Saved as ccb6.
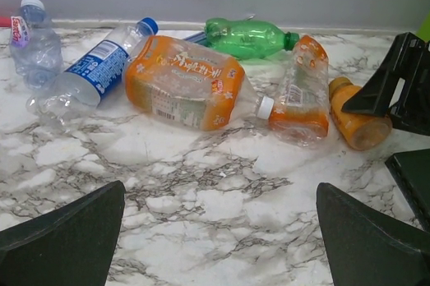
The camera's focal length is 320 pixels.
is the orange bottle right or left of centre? Right.
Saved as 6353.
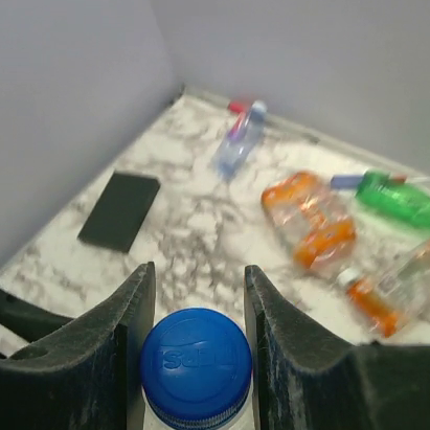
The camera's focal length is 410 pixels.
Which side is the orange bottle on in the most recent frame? Right.
